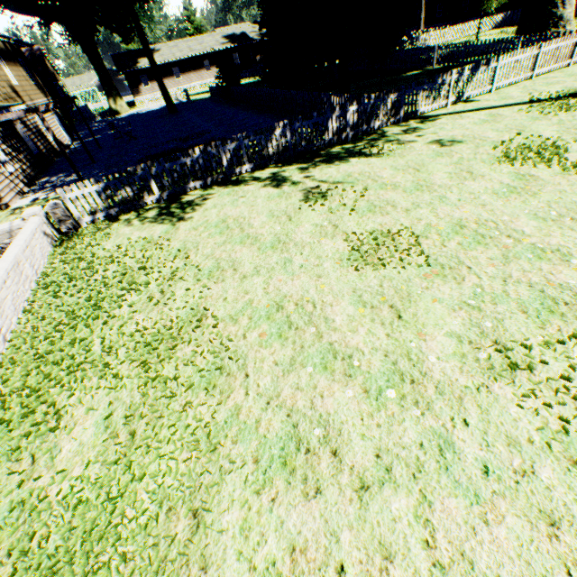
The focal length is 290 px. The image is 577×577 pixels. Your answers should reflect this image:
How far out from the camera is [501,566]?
2258mm

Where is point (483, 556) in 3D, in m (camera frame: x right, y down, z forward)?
(1.57, 2.15, 2.31)

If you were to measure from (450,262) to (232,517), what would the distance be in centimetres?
482

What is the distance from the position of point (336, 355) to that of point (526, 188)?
604 centimetres

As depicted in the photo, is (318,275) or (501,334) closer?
(501,334)

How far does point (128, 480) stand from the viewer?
10.5ft

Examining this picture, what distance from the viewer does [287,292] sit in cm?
519

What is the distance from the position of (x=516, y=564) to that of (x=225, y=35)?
211 feet

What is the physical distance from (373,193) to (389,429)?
6079mm

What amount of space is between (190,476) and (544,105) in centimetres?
1504

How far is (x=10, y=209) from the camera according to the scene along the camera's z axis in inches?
505

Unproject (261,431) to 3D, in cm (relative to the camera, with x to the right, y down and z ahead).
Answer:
(-31, 168, 339)

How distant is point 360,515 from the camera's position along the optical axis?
265 centimetres

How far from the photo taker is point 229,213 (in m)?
8.26

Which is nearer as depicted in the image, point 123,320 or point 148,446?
point 148,446

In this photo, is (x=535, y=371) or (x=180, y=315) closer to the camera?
(x=535, y=371)

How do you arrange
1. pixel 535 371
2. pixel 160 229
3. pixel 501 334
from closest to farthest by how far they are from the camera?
pixel 535 371, pixel 501 334, pixel 160 229

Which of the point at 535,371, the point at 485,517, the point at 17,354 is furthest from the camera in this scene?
the point at 17,354

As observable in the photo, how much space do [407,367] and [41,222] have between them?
416 inches

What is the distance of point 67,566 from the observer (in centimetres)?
270

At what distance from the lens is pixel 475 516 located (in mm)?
2504

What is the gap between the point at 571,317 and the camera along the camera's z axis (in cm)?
378

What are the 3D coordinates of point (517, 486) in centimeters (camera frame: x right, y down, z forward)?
(206, 179, 260)
